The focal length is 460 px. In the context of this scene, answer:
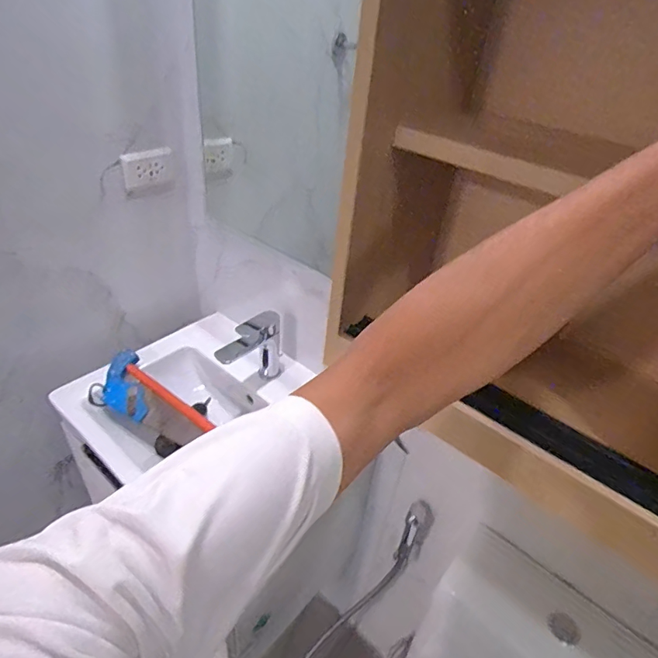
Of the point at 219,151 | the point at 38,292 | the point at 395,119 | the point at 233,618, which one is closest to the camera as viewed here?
the point at 233,618

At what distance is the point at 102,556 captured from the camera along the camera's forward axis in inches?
7.73

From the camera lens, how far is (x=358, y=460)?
0.271 meters

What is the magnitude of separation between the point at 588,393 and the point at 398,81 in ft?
1.340

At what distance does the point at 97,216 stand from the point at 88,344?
31.2 centimetres

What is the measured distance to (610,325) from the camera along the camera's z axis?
540 millimetres

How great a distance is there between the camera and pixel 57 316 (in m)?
1.052

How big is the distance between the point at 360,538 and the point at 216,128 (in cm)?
101.9

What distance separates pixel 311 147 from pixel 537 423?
111.7 centimetres

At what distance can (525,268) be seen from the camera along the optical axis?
24.7 centimetres

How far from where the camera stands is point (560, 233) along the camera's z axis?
0.791ft

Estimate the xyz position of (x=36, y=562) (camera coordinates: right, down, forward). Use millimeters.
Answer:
(-122, 98, 193)

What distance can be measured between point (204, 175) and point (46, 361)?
0.565m

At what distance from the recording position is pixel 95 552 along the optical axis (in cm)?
19.7

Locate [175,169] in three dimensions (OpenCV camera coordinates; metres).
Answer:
(-0.349, -0.363, 1.056)

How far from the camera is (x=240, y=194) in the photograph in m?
1.215

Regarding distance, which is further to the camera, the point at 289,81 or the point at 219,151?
the point at 289,81

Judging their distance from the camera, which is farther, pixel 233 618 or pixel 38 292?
pixel 38 292

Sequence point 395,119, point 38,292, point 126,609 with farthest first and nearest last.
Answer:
1. point 38,292
2. point 395,119
3. point 126,609

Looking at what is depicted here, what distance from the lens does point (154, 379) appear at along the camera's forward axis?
107.3cm

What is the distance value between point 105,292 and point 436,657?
108.4cm

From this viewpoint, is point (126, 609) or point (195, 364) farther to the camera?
point (195, 364)

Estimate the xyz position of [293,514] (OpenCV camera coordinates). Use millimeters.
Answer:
(-18, 93, 232)
